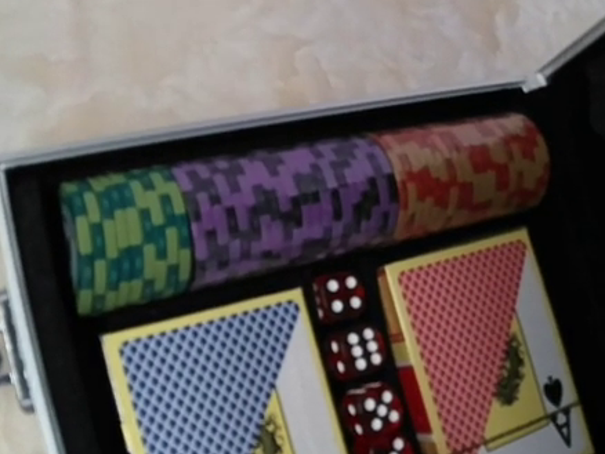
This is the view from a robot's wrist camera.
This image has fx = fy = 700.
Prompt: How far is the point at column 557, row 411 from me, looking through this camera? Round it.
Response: About 0.25 m from the camera.

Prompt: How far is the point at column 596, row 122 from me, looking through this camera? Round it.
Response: About 0.26 m from the camera.

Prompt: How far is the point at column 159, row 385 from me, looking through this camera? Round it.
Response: About 0.20 m from the camera.

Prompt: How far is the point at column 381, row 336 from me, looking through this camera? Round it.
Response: About 0.24 m from the camera.

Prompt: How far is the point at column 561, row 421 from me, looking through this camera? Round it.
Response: About 0.25 m from the camera.

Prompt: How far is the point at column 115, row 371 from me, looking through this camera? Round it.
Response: About 0.20 m from the camera.

